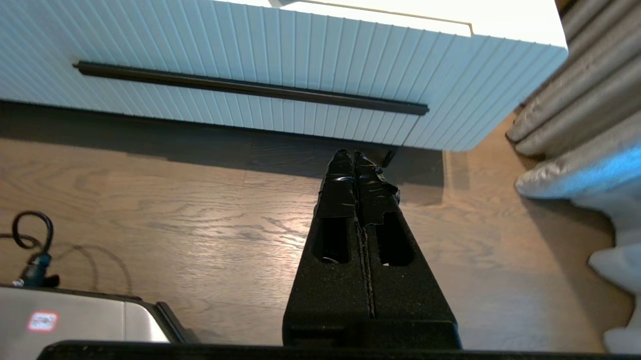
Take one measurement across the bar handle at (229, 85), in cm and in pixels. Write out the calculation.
Actual size ~ 60.0 cm
Opposite edges: (74, 67), (428, 110)
Apparent size = sqrt((428 - 74)**2 + (110 - 67)**2) = 357 px
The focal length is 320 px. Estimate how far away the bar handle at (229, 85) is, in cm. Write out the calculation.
Depth = focal length * actual size / apparent size = 320 * 60.0 / 357 = 53.8 cm
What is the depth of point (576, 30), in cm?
70.7
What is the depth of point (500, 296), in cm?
70.0
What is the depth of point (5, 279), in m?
0.639
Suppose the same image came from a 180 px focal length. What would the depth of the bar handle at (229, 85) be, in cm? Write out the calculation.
Depth = focal length * actual size / apparent size = 180 * 60.0 / 357 = 30.3 cm
